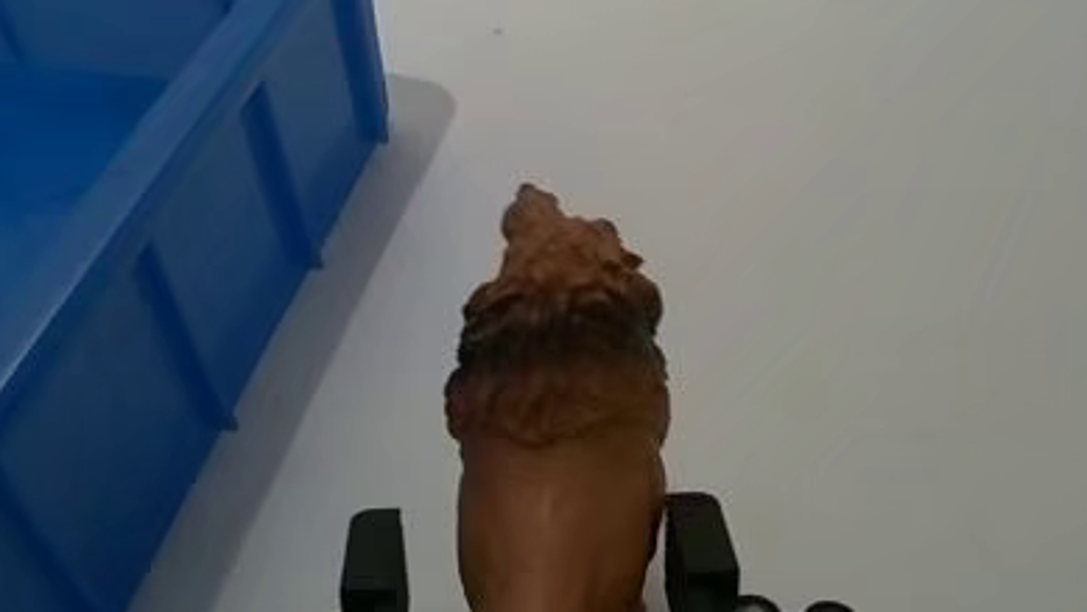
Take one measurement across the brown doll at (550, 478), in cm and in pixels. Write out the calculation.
Real span ≈ 2.9 cm
Edge pixels: (461, 478), (662, 480)
Span in pixels = √((662 − 461)² + (480 − 478)²) = 201 px
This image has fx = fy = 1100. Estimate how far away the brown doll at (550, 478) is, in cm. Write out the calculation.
Depth = focal length × real span ÷ span in pixels = 1100 × 2.9 ÷ 201 = 15.9 cm
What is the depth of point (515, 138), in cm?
28.9
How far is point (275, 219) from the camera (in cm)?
23.3
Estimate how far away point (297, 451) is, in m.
0.222
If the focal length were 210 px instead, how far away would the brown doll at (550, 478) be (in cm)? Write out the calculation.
Depth = focal length × real span ÷ span in pixels = 210 × 2.9 ÷ 201 = 3.0 cm
